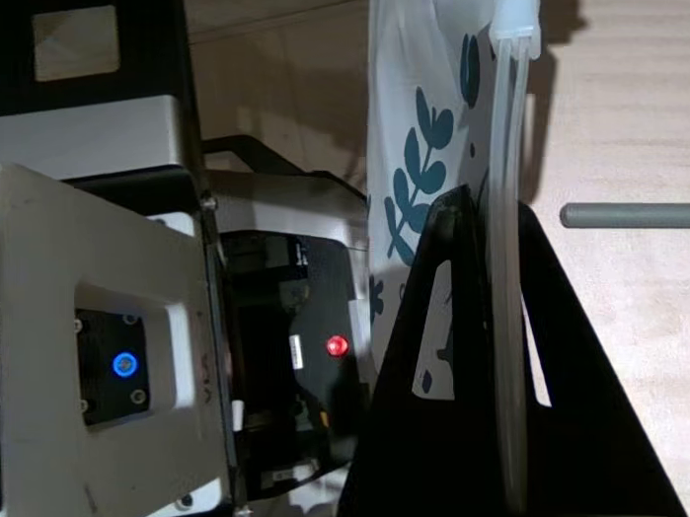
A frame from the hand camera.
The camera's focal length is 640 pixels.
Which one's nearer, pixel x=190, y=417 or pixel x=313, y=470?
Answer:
pixel x=190, y=417
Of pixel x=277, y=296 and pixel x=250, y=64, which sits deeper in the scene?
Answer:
pixel x=250, y=64
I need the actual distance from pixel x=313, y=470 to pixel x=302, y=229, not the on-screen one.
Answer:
31.6cm
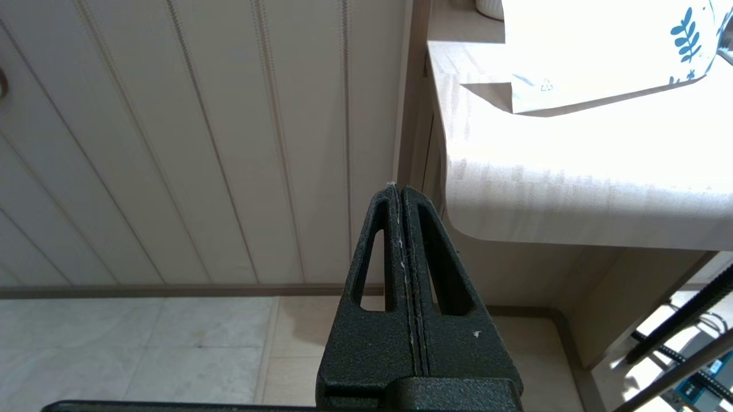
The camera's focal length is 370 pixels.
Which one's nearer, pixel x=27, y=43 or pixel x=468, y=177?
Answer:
pixel x=468, y=177
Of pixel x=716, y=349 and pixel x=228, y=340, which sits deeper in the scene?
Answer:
pixel x=228, y=340
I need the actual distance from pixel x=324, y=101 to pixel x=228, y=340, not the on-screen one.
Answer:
76.6cm
